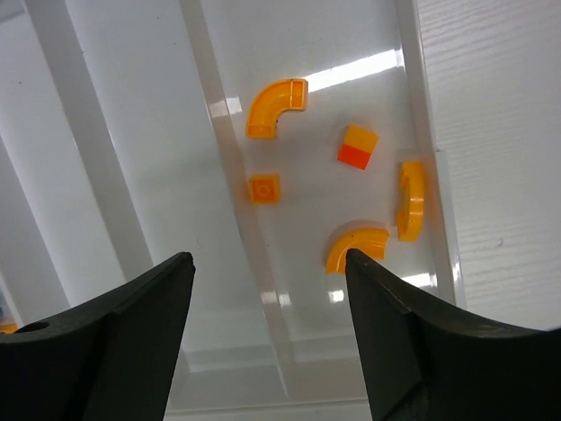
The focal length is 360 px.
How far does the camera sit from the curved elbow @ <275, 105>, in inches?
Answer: 7.7 inches
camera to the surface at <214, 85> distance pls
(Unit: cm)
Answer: 20.3 centimetres
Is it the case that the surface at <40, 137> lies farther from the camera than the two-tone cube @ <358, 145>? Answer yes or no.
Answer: yes
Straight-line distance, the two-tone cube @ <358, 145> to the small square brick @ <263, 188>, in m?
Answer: 0.058 metres
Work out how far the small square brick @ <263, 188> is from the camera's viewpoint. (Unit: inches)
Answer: 8.1 inches
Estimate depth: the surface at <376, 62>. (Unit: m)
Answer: 0.185 metres
